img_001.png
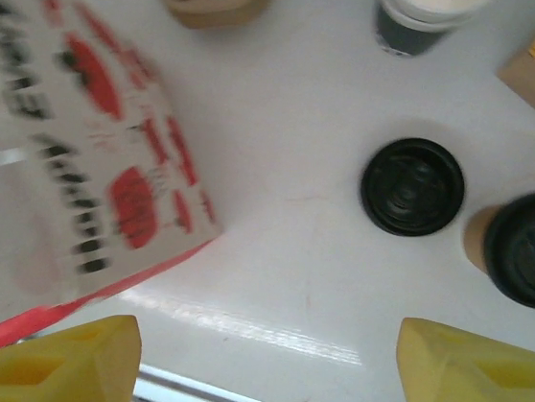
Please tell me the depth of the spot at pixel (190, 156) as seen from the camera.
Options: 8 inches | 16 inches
16 inches
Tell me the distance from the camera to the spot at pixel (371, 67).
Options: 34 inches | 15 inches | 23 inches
15 inches
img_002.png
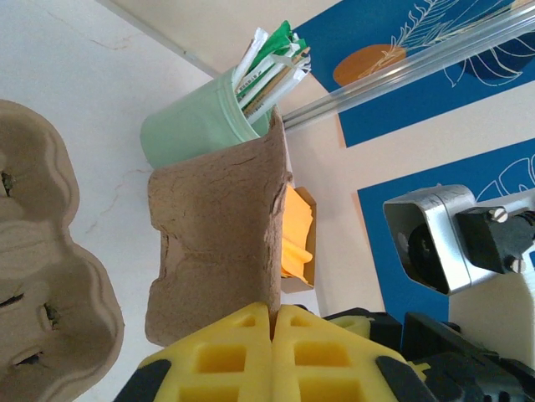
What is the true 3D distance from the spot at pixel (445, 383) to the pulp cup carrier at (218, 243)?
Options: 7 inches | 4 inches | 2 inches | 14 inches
4 inches
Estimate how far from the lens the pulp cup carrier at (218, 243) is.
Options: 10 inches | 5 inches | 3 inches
5 inches
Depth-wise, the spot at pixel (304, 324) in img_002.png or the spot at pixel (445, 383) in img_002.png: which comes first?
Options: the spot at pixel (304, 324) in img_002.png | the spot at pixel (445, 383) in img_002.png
the spot at pixel (304, 324) in img_002.png
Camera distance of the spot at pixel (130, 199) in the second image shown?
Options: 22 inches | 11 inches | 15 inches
15 inches
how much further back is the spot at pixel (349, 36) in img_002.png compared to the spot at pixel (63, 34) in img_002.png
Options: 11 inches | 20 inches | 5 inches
11 inches
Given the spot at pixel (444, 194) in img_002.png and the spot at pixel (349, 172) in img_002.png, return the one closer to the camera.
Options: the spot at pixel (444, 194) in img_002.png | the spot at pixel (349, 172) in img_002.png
the spot at pixel (444, 194) in img_002.png
